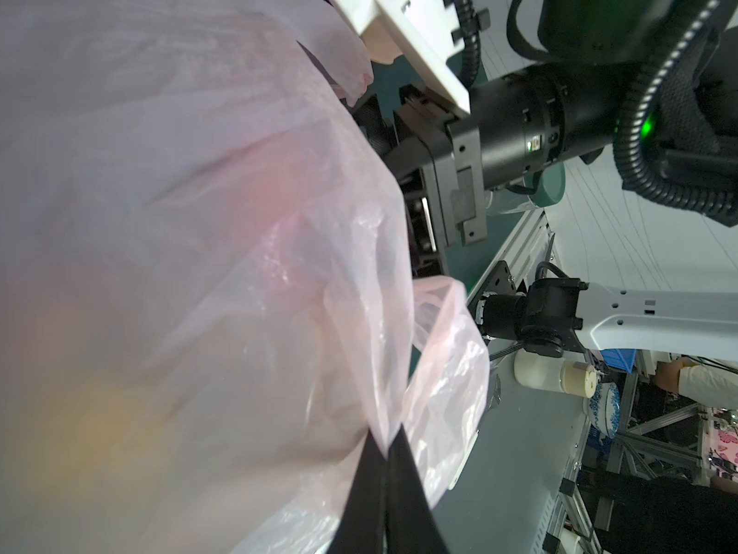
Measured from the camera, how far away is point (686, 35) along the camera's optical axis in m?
0.118

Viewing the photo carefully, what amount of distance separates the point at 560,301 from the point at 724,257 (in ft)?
1.248

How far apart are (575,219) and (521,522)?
54.9 centimetres

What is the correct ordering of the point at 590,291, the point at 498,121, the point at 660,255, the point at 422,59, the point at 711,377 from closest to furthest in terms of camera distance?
the point at 422,59 < the point at 498,121 < the point at 590,291 < the point at 660,255 < the point at 711,377

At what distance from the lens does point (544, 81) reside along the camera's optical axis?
163 millimetres

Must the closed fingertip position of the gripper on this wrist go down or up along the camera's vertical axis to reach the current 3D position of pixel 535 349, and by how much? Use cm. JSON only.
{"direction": "down", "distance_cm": 4.0}

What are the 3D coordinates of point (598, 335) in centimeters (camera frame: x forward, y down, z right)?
(34.5, 6.3, 26.6)

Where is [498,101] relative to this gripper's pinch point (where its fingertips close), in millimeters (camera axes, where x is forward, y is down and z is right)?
(67, -137, 66)

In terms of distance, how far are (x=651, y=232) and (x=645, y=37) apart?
1.882ft

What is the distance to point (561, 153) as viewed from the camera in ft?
0.550

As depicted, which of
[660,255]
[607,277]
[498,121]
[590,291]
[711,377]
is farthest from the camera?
[711,377]

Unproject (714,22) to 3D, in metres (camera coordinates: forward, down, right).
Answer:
(0.117, -0.098, 0.143)

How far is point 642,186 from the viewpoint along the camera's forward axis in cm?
16.1

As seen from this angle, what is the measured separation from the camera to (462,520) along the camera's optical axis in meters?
0.447

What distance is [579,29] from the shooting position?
133 millimetres

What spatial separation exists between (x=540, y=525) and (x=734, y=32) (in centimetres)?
74.9

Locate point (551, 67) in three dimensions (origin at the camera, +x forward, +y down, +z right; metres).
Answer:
(0.163, -0.108, 0.101)

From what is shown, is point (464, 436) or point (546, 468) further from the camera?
point (546, 468)

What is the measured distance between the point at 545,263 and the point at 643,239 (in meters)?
0.171

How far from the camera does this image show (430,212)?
0.154 meters

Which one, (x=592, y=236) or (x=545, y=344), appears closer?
(x=545, y=344)

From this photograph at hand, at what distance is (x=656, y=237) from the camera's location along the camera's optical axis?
0.537 metres

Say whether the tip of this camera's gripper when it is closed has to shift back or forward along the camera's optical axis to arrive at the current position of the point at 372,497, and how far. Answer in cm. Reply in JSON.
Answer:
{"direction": "back", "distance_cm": 2.5}

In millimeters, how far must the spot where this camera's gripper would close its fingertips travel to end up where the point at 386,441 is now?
12

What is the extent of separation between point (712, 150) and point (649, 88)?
1.92 inches

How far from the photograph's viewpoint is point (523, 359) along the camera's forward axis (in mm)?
527

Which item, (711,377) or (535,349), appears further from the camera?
(711,377)
